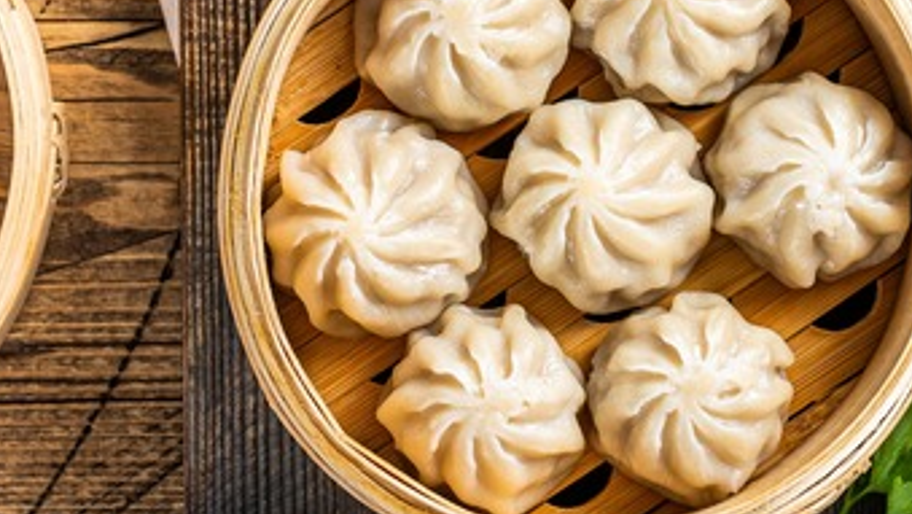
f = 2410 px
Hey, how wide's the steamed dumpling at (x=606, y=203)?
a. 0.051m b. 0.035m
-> a
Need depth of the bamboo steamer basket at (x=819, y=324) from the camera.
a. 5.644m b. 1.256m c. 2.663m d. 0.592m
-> d
